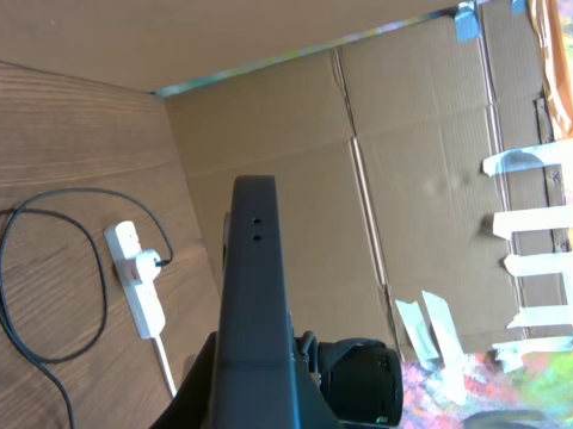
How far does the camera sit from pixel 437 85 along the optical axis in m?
0.894

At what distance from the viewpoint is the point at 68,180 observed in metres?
0.558

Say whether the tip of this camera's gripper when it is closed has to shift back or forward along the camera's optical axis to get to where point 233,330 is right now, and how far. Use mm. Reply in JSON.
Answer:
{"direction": "back", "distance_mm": 19}

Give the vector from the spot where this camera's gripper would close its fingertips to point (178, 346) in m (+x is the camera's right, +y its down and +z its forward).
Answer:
(-0.213, 0.235, 0.681)

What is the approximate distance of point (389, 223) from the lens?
0.964 metres

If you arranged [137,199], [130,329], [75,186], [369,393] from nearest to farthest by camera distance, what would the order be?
[369,393] → [75,186] → [130,329] → [137,199]

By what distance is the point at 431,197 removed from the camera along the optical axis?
0.942 m

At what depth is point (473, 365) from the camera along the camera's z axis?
3.340 ft

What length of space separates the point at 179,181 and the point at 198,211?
0.329 feet

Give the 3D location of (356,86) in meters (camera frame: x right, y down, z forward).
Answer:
(0.160, -0.297, 0.911)

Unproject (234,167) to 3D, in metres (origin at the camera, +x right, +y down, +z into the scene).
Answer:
(-0.133, -0.120, 0.980)

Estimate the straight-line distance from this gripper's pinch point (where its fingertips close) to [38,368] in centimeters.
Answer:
47.2

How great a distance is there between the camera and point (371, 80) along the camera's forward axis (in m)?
0.906

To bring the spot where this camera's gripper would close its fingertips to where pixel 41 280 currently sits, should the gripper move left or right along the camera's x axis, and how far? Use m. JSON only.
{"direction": "left", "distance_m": 0.304}

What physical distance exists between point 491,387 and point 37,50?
1.207 m

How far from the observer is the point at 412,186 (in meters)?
0.942

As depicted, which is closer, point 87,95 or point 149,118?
point 87,95

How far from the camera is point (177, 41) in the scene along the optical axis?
0.597 m

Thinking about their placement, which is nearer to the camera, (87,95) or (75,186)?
(75,186)

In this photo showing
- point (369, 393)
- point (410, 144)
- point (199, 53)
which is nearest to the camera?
point (369, 393)

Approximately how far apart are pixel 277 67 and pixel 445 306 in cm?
71.7

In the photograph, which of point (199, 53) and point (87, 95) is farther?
point (199, 53)

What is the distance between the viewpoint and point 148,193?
2.599 feet

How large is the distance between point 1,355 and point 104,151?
378 millimetres

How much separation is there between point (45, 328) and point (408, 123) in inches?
32.20

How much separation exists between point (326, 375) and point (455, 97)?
2.628 ft

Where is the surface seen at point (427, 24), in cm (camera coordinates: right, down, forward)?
(30.9, -41.8, 87.2)
